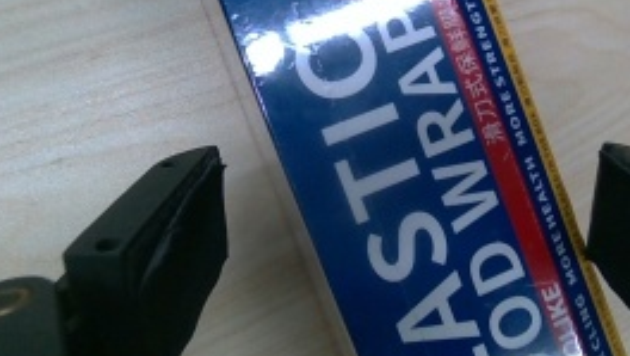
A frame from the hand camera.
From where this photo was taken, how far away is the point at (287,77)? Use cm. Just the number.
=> 8.7
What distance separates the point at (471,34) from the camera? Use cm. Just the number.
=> 9.1
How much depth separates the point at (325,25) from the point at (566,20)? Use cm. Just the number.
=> 6.7
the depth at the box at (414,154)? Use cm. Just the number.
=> 9.0
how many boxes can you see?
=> there's one box.
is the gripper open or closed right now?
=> it's open.
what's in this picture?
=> a blue box of plastic food wrap with white lettering and a red stripe lies on a light wood surface, with black gripper fingers on either side.
